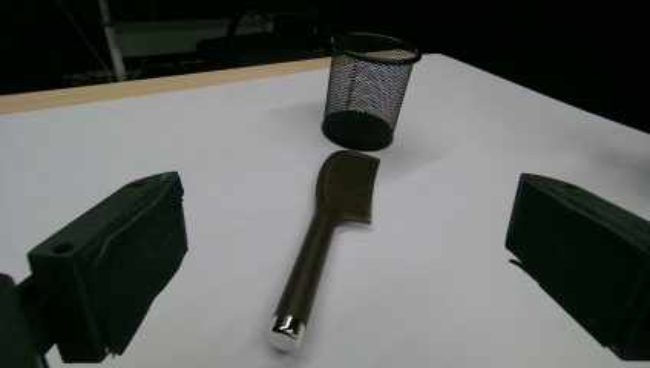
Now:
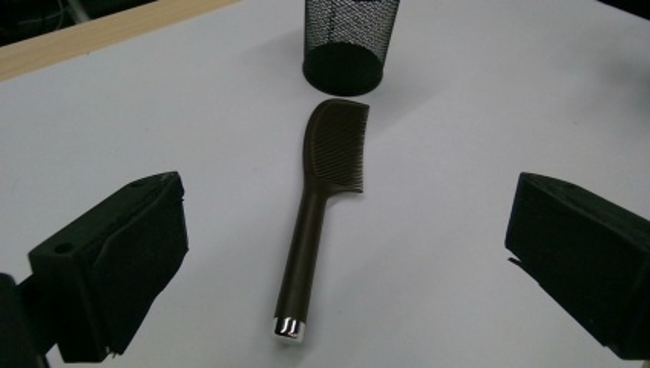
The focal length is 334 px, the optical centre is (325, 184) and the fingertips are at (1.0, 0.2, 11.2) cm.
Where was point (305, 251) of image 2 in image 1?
[312, 261]
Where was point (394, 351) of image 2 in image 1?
out of view
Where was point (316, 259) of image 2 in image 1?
[321, 273]
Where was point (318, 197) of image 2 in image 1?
[328, 219]
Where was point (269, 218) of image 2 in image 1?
[277, 236]
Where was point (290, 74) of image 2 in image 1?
[309, 130]
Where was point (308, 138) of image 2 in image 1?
[322, 176]
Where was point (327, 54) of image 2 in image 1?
[344, 118]
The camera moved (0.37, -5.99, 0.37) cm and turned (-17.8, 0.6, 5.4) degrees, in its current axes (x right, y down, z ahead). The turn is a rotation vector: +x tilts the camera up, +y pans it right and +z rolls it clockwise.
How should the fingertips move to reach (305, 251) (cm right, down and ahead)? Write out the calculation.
Match in image 1: (312, 261)
Lens distortion: small
Without the rotation = (312, 261) rotated by (17.8, -0.6, -5.4) degrees = (311, 157)
Disparity in y = 157 - 251 = -94 px
Pixels from centre = 157 - 184 = -27 px
Depth = (focal length * move down - pixels from centre * move ahead) / disparity = (334 * (-5.99) - (-27) * 0.37) / (-94) = (-2000.66 - (-9.99)) / (-94) = -1990.67 / (-94) = 21.2 cm
Right of the camera = (x - centre x) * depth / focal length = (305 - 325) * 21.2 / 334 = -1.3 cm
Down from the camera = (y - centre y) * depth / focal length = (251 - 184) * 21.2 / 334 = 4.3 cm
From the fingertips = (right, down, depth) - fingertips = (-1.3, 4.3, 21.2) - (1.0, 0.2, 11.2) = (-2.3, 4.1, 10.0) cm
Would closing now pinch that exact spot? no
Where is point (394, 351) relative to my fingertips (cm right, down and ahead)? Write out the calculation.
Match in image 1: out of view, so can't triangulate
Depth by eye ≈ 19.7 cm
Right of the camera ≈ 4.1 cm
Down from the camera ≈ 10.0 cm
From the fingertips = (right, down, depth) - fingertips = (4.1, 10.0, 19.7) - (1.0, 0.2, 11.2) = (3.1, 9.8, 8.5) cm
Would closing now pinch that exact spot? no
